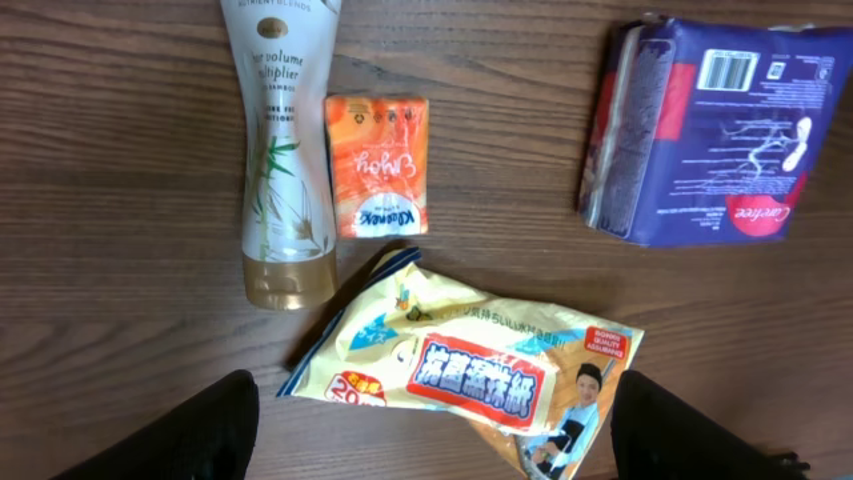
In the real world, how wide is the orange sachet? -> 1.9 in
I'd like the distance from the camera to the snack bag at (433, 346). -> 10.7 in
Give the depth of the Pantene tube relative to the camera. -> 6.8 in
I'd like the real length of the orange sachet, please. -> 2.9 in
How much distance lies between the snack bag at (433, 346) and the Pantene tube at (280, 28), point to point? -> 7.5 in
